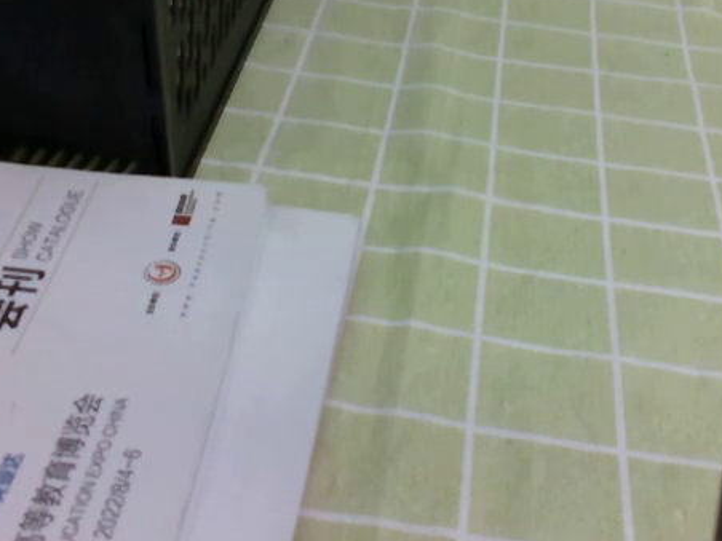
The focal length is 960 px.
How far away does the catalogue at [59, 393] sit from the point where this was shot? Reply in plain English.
The catalogue at [59, 393] sits about 26.5 cm away.
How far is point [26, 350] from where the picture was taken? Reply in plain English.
The camera is 27.6 cm from point [26, 350].
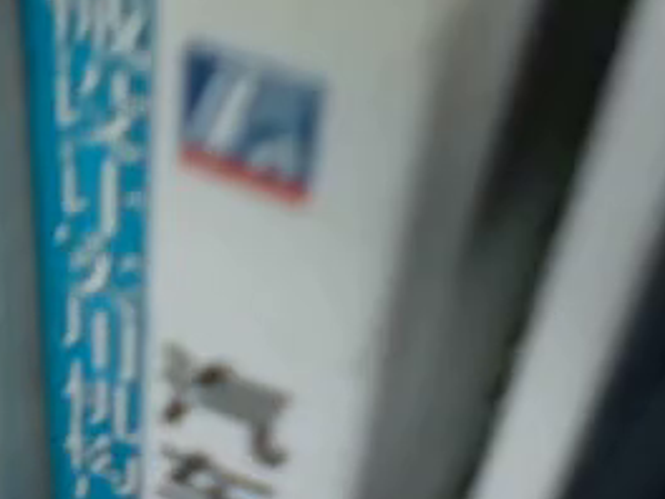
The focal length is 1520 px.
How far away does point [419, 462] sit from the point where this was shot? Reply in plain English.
Point [419, 462] sits about 8.7 cm away.
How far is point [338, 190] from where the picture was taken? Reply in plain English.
The camera is 6.7 cm from point [338, 190].
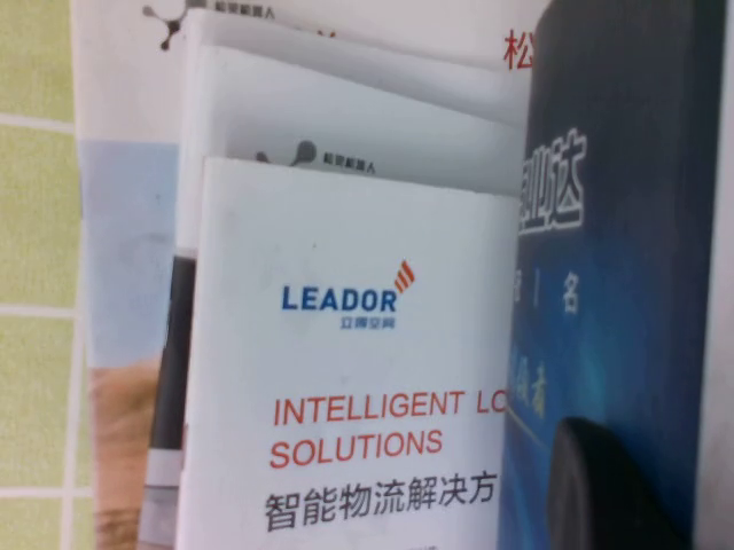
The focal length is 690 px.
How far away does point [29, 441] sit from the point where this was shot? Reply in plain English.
Point [29, 441] sits about 19.3 cm away.
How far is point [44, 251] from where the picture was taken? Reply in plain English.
The camera is 19.2 cm from point [44, 251].
